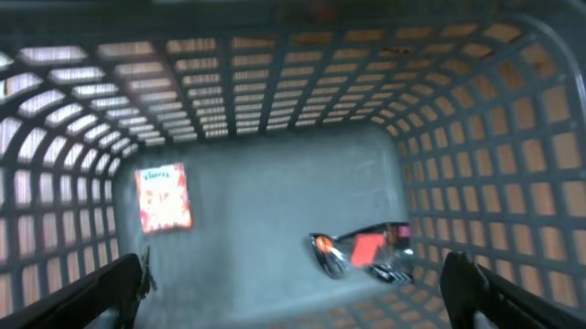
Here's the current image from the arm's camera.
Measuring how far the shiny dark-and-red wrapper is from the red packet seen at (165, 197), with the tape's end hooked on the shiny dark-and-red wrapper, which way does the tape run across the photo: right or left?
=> left
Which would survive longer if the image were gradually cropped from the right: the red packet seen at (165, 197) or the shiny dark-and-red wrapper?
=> the red packet
